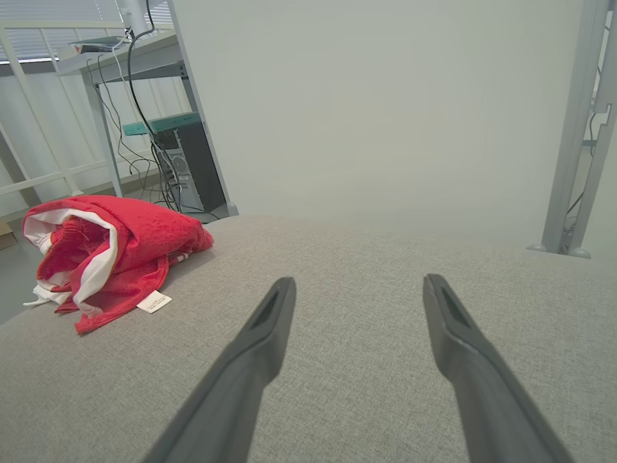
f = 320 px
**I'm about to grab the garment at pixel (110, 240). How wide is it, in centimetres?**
14.4 cm

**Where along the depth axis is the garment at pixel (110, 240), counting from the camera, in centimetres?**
33.0 cm

